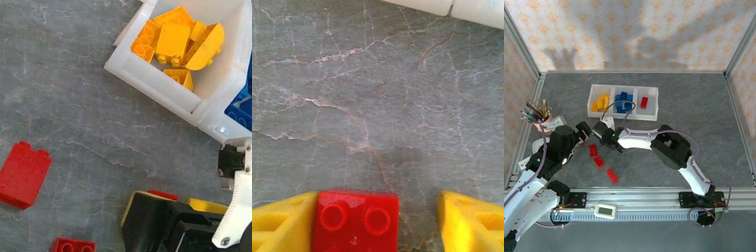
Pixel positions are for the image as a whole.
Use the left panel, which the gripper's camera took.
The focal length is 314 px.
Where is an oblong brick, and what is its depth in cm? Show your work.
Position in the image: (21, 174)
Endpoints: (2, 167), (41, 184)
Apparent size = sqrt((41 - 2)^2 + (184 - 167)^2) = 43 px
Actual size ≈ 3.1 cm
Depth = focal length * actual size / apparent size = 314 * 3.1 / 43 = 22.6 cm
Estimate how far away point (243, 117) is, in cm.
39.1
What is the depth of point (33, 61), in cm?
30.8
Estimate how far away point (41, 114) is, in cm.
29.1
